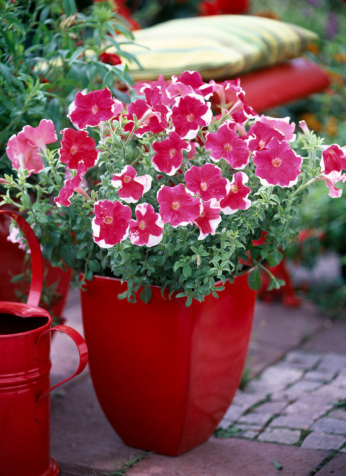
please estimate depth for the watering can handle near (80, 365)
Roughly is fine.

From the viewpoint of this photo, the watering can handle near (80, 365) is 1.2 m away.

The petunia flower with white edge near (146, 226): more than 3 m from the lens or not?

nope

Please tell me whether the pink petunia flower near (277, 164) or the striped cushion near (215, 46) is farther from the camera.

Of the pink petunia flower near (277, 164) and the striped cushion near (215, 46), the camera is farther from the striped cushion.

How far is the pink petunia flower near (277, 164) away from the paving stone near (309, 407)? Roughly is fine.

From the pink petunia flower near (277, 164) to the paving stone near (309, 407) it is 0.6 m.

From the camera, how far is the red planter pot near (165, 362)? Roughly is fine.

Judging by eye, the red planter pot near (165, 362) is 1.3 m from the camera.

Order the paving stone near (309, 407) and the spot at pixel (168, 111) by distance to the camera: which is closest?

From the camera's viewpoint, the closer of the paving stone near (309, 407) and the spot at pixel (168, 111) is the spot at pixel (168, 111).

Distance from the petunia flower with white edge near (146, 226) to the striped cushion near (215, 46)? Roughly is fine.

As the crow flies, the striped cushion near (215, 46) to the petunia flower with white edge near (146, 226) is 0.8 m.

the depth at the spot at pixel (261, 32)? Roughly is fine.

The depth of the spot at pixel (261, 32) is 1.9 m.

